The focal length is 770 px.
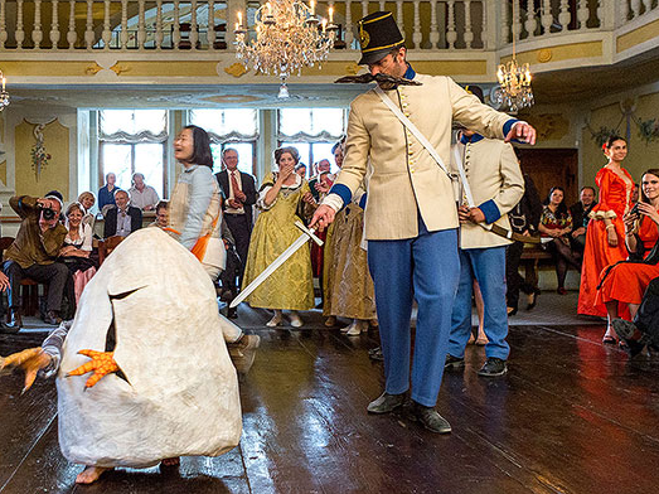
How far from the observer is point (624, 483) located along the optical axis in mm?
2178

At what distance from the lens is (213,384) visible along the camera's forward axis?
2.14 meters

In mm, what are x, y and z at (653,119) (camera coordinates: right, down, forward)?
(3901, -1541, 9252)

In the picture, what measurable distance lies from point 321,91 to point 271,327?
4591 millimetres

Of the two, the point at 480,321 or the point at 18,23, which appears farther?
the point at 18,23

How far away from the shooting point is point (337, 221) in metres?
5.71

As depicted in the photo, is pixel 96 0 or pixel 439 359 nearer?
pixel 439 359

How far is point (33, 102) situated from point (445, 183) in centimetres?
914

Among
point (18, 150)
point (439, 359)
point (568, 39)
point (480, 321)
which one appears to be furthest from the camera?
point (18, 150)

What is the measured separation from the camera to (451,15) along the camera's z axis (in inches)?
367

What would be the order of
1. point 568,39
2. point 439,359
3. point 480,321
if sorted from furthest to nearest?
point 568,39 > point 480,321 > point 439,359

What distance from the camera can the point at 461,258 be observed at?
409 cm

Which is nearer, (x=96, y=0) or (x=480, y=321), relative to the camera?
(x=480, y=321)

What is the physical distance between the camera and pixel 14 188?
1099 centimetres

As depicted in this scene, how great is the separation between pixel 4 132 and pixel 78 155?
3.37 ft

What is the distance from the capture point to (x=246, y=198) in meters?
7.35

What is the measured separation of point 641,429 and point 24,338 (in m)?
4.16

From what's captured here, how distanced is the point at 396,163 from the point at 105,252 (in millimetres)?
4179

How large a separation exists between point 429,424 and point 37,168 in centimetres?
963

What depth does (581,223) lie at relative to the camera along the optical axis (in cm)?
936

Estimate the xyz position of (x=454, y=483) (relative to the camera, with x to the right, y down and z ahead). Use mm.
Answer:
(352, 666, 2185)

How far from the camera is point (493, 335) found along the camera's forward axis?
3.88 metres

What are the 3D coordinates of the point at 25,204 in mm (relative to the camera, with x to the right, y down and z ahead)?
(-2662, -371, 6802)
